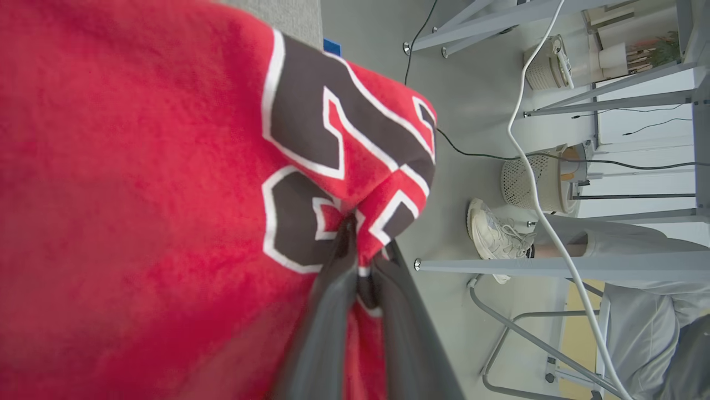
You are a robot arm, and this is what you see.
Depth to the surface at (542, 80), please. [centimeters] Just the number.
104.1
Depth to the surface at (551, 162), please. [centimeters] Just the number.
80.9
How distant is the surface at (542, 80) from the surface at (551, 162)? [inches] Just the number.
17.5
